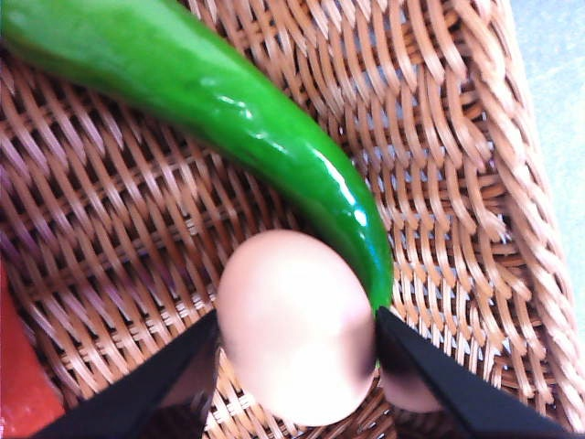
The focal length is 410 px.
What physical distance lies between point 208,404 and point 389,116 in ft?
0.30

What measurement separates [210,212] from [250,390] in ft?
0.18

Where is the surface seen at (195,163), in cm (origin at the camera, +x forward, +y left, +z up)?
(12.8, 3.4, 1.7)

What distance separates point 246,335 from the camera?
0.340 ft

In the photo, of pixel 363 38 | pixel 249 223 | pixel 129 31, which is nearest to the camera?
pixel 129 31

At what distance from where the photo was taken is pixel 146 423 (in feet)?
0.24

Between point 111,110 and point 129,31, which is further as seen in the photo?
point 111,110

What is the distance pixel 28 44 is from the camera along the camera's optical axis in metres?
0.09

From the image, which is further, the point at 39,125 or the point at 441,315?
the point at 441,315

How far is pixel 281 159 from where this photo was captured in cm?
10.5

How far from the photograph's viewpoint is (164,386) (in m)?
0.08

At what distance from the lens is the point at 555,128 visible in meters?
0.18

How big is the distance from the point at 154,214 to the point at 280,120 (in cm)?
5.3

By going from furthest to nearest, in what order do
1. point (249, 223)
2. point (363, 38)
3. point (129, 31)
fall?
point (249, 223)
point (363, 38)
point (129, 31)

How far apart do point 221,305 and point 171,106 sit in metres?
0.05

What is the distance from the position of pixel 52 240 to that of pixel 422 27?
4.57 inches

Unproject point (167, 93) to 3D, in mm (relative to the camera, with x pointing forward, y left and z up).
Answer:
(94, 31, 28)

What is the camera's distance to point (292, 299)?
10.2cm

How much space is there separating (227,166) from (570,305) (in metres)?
0.11

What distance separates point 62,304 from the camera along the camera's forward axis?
0.13m

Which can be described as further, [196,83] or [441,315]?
[441,315]

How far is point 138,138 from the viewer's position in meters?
0.12

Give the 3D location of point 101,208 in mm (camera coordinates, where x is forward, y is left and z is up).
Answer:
(122, 60, 3)
